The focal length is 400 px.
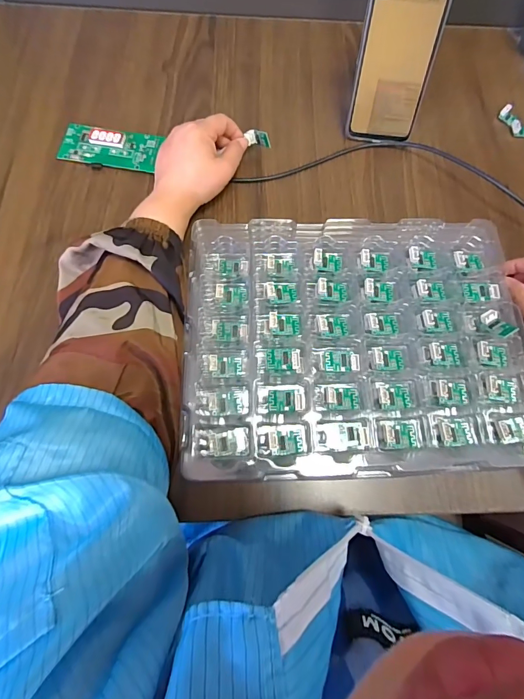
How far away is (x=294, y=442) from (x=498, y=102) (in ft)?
1.582

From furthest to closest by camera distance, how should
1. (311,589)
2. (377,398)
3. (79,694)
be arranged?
1. (377,398)
2. (311,589)
3. (79,694)

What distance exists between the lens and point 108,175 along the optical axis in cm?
40.4

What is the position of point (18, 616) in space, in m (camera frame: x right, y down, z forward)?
(-0.103, 0.110, 0.193)

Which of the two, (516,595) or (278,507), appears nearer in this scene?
(516,595)

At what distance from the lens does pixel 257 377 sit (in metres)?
0.324

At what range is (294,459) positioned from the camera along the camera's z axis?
30.9 cm

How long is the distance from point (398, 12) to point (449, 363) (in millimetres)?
335

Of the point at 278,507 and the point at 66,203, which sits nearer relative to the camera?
the point at 278,507

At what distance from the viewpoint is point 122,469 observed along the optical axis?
26.4 cm

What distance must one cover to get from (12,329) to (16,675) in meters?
0.268

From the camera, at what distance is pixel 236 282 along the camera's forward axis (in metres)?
0.351

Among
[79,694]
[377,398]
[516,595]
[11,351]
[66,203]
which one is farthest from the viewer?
[66,203]

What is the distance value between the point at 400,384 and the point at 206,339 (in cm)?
16.4

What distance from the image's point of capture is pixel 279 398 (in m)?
0.319

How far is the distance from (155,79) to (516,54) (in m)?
0.478

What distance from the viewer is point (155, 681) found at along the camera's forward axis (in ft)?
0.580

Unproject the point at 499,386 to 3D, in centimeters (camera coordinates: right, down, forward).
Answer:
(19.5, 2.7, 32.5)

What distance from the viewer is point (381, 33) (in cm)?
34.4

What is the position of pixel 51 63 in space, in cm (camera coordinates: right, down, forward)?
(-25.3, -34.5, 43.8)

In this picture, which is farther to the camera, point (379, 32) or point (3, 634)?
point (379, 32)

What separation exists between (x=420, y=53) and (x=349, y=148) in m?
0.113

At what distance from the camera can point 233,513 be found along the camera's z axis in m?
0.337
